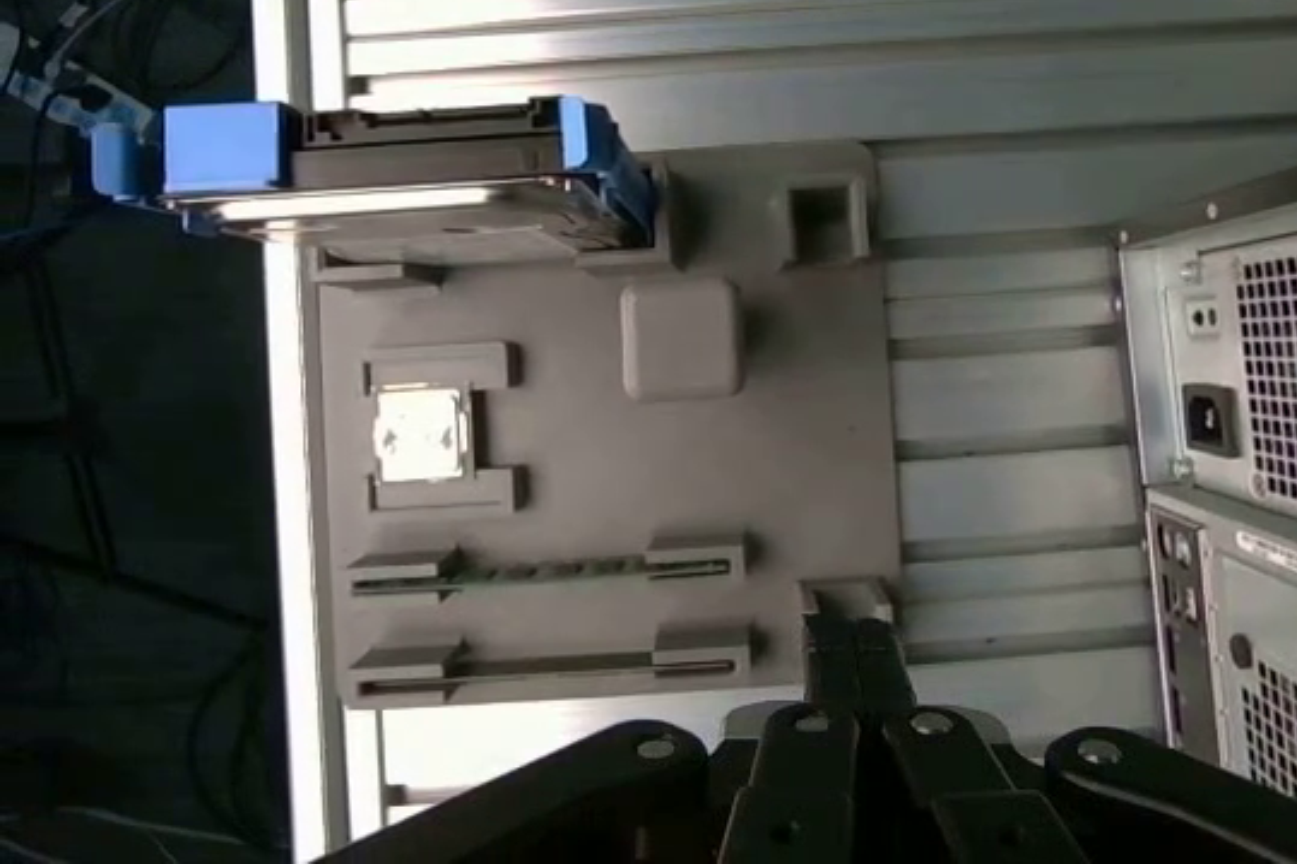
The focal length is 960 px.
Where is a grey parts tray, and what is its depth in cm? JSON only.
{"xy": [602, 460], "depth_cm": 36.3}
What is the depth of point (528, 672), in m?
0.354
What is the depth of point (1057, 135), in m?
0.378
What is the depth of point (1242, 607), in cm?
29.5
